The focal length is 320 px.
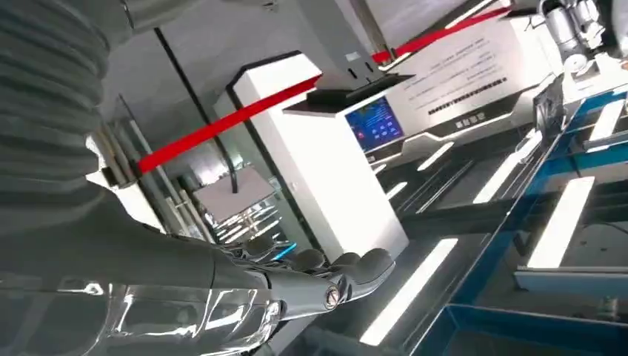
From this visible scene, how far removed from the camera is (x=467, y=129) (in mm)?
5969

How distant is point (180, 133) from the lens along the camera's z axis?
3.955 m

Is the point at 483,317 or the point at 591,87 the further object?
the point at 591,87

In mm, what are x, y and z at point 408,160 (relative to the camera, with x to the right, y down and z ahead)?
(1812, -398, 6175)

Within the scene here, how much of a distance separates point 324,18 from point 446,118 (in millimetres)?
5874

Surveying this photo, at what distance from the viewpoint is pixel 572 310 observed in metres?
1.857

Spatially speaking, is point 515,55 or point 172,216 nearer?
point 172,216

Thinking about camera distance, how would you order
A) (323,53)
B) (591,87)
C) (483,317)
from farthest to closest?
1. (591,87)
2. (483,317)
3. (323,53)

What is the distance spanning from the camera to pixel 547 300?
199.9 centimetres

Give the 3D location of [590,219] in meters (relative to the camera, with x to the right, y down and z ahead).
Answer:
(2.279, 0.313, 2.614)

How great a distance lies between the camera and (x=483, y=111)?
5.998 meters

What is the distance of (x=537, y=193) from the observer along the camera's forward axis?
3035 millimetres

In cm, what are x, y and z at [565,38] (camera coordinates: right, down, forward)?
(115.6, -65.9, 146.0)

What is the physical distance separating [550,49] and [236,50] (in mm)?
5464

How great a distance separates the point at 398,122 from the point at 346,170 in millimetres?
3808

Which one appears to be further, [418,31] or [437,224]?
[418,31]

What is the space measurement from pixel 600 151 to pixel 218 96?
13.447 feet

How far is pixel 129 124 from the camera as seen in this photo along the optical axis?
2886mm

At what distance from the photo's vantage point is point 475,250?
9.728 ft

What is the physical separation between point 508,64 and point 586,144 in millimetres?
2910

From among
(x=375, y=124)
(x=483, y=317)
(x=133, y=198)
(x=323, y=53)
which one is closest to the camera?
(x=323, y=53)

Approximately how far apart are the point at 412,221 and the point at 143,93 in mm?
3280

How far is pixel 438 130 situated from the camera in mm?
6319
